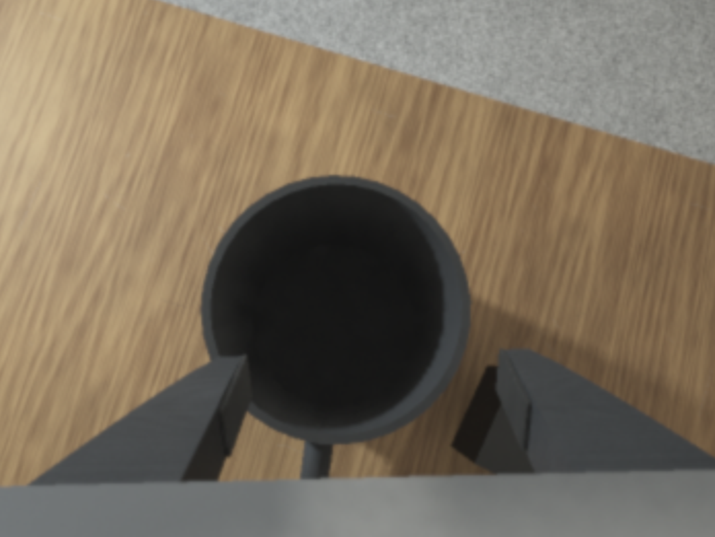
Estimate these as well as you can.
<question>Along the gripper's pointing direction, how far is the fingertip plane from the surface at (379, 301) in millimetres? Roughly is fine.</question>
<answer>~117mm</answer>
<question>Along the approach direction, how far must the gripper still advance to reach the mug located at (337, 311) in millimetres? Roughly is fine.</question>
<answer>~113mm</answer>
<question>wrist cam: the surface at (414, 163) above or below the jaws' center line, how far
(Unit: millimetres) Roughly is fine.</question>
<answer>35mm up</answer>
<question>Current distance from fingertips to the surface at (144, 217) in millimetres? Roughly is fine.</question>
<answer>~175mm</answer>
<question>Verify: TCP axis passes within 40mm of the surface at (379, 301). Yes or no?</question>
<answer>yes</answer>
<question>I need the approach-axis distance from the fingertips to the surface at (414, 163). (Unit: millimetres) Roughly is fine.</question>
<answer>~156mm</answer>
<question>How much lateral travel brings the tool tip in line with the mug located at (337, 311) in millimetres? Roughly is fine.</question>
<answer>16mm to the left</answer>
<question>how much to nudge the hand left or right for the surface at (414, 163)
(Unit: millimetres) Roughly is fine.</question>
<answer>23mm to the right</answer>
